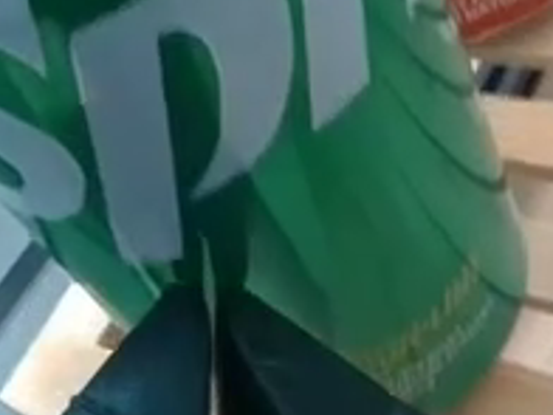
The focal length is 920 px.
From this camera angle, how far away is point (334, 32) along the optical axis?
0.323 feet

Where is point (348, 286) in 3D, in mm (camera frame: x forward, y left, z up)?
(118, -8, -10)

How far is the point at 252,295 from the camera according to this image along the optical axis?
0.104 metres

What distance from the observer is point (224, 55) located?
9.1 cm

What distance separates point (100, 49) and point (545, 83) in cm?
13.0

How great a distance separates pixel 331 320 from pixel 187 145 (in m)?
0.035

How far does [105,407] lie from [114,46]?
34 millimetres

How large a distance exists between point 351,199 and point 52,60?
0.135 feet

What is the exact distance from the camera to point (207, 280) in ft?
0.353

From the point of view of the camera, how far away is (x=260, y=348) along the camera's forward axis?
0.288 ft

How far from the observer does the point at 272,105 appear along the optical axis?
9.7cm

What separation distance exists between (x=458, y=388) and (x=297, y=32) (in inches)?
3.02

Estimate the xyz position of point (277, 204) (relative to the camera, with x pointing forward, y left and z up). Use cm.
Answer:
(10.5, 0.0, 0.0)

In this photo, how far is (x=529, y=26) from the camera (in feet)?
0.643

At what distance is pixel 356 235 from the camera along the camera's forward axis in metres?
0.115

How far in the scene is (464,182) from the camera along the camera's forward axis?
0.420 feet

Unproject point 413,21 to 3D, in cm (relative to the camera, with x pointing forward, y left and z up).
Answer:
(11.0, -1.5, 2.2)
